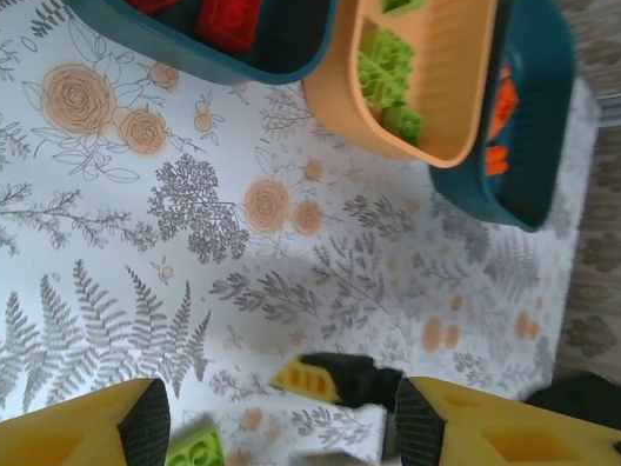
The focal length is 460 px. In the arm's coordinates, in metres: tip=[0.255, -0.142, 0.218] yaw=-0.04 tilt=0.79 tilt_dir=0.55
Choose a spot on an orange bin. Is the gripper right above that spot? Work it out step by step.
Orange bin: at (448, 33)
Where the gripper would land: (43, 283)
Error right in the image: about 0.345 m
Error up in the image: about 0.199 m
Image right, in the arm's axes = (cos(yaw), sin(yaw)) = (cos(-0.04), sin(-0.04)) = (0.999, -0.040)
Image up, in the arm's axes = (-sin(yaw), cos(yaw)) = (0.040, 0.999)
Move = error right * image right + error up * image up = 0.345 * (0.999, -0.040) + 0.199 * (0.040, 0.999) = (0.353, 0.185) m
Goal = tip + move = (0.255, -0.142) + (0.353, 0.185) = (0.608, 0.043) m
Distance to move = sqrt(0.353^2 + 0.185^2) = 0.399 m
Lined up (within 0.02 m)? 0.399 >= 0.02, so no
